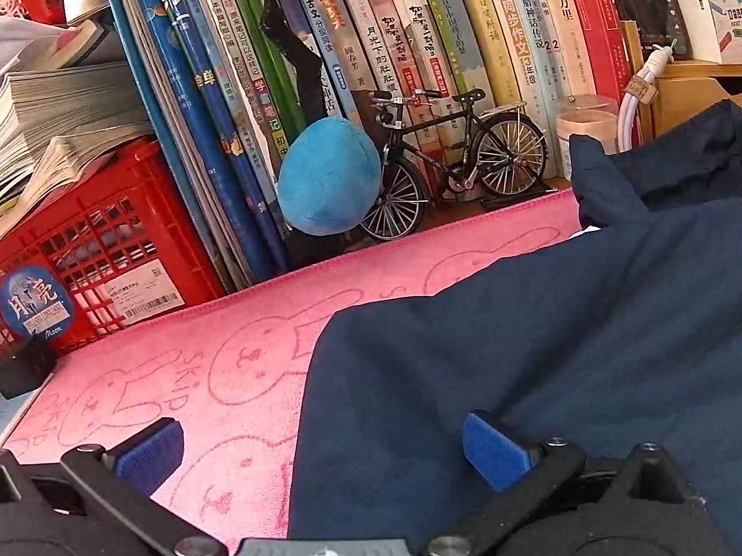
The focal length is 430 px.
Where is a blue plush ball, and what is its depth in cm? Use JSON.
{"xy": [328, 185], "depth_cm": 25.1}
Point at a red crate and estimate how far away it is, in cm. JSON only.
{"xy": [124, 221], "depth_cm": 28.4}
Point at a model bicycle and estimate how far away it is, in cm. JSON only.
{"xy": [504, 156], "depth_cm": 29.0}
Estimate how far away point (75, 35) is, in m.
0.22
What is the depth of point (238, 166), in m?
0.28
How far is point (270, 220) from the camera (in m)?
0.30
